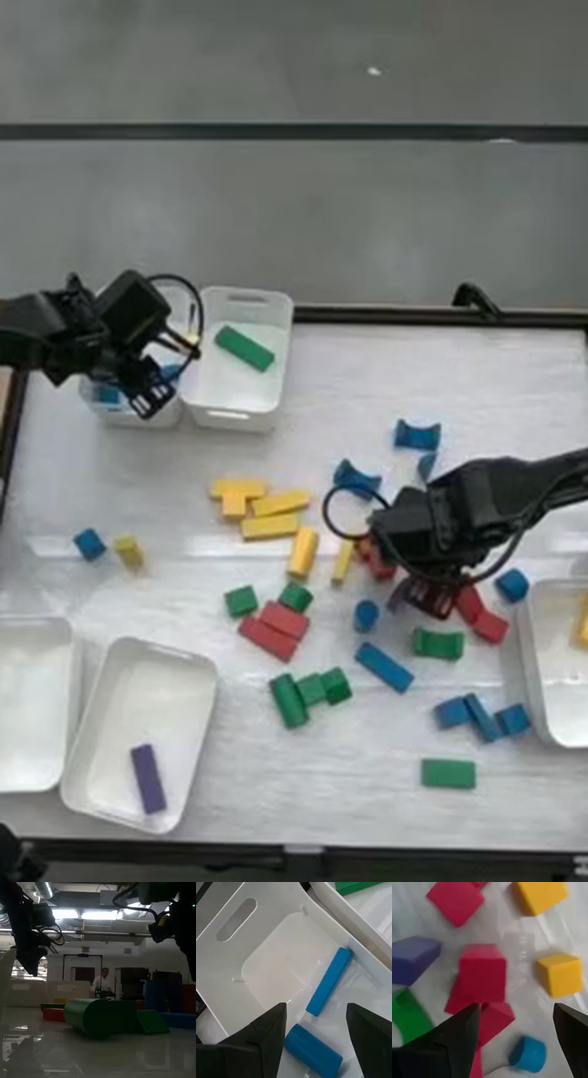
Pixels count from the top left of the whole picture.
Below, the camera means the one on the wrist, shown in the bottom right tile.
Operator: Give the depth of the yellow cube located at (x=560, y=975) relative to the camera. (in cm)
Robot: 15.1 cm
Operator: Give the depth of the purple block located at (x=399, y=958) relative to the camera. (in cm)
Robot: 8.8 cm
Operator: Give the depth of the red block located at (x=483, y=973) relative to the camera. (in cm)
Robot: 11.0 cm
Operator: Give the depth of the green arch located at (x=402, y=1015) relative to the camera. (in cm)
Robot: 16.5 cm
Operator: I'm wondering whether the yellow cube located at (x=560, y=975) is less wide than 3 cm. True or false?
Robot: False
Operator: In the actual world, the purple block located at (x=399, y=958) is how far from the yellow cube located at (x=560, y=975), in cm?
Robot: 12.0 cm
